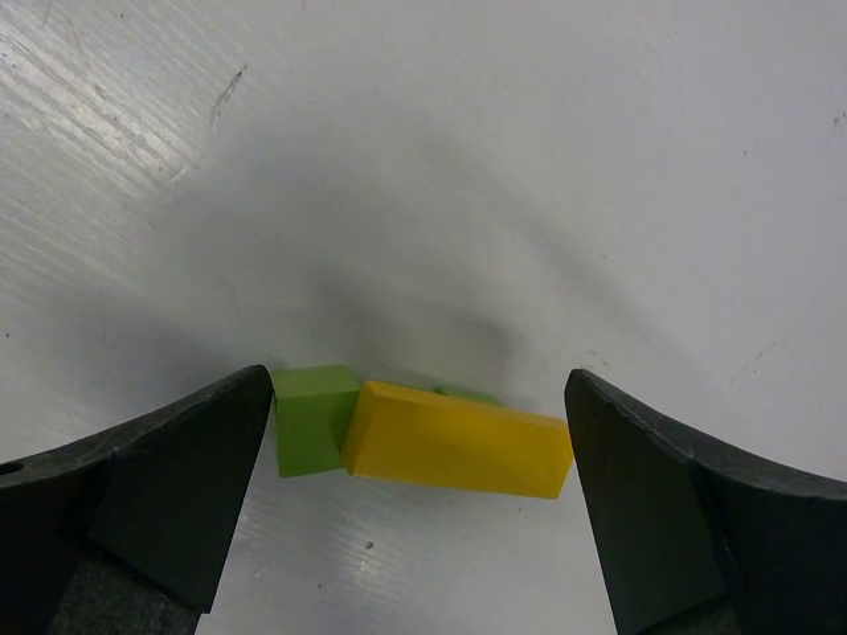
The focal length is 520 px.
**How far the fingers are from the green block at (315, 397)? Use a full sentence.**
Measured at the fingertips, my distance to the green block at (315, 397) is 0.029 metres.

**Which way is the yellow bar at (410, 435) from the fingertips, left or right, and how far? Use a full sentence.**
Lining my fingers up with the yellow bar takes a sideways move of 0.001 metres to the left.

